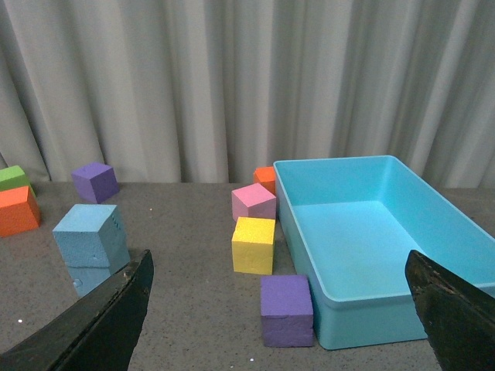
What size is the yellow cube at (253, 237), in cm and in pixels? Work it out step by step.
True size ≈ 8.3 cm
Opposite edges: (250, 273), (255, 217)
Apparent size = √((255 - 250)² + (273 - 217)²) = 56 px
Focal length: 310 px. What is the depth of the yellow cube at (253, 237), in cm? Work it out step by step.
Depth = focal length × true size / apparent size = 310 × 8.3 / 56 = 45.9 cm
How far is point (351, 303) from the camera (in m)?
0.306
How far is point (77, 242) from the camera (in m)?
0.376
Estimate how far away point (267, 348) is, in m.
0.364
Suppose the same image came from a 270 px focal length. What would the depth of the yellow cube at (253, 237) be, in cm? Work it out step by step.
Depth = focal length × true size / apparent size = 270 × 8.3 / 56 = 40.0 cm
